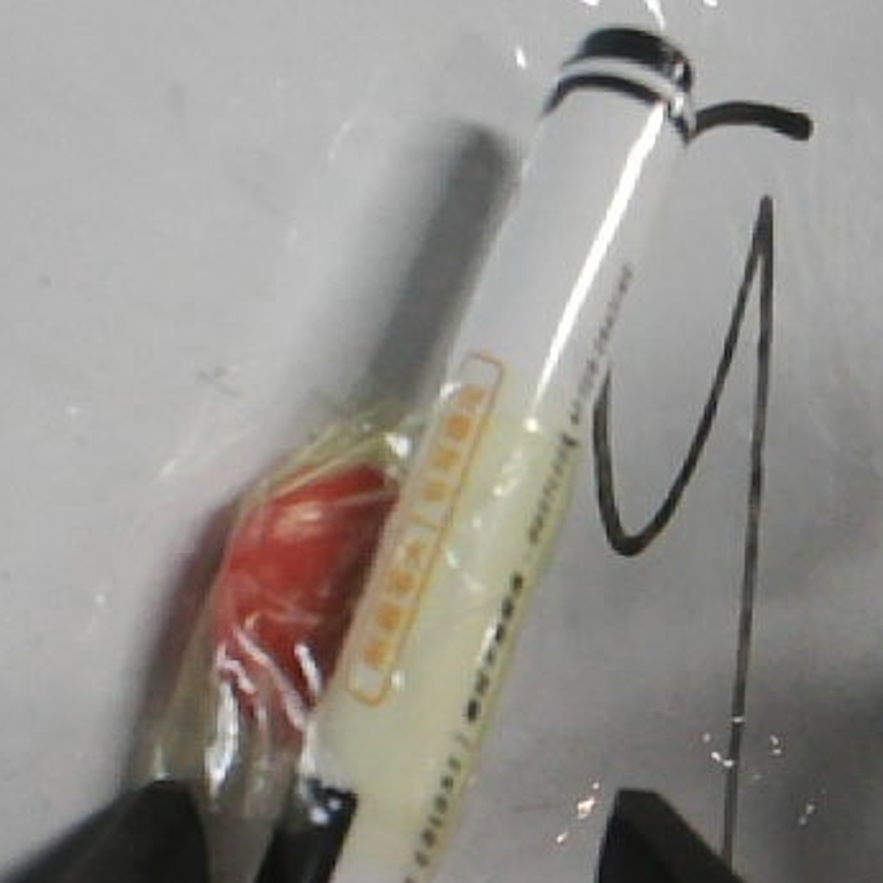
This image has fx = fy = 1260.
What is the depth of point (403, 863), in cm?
11.5
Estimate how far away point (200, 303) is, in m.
0.13
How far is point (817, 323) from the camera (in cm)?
19.8
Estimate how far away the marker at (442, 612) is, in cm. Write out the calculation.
True size ≈ 1.4 cm
Opposite edges: (366, 586), (513, 638)
Size in pixels = √((513 - 366)² + (638 - 586)²) = 156 px
Distance = focal length · true size / size in pixels = 1260 · 1.4 / 156 = 11.3 cm
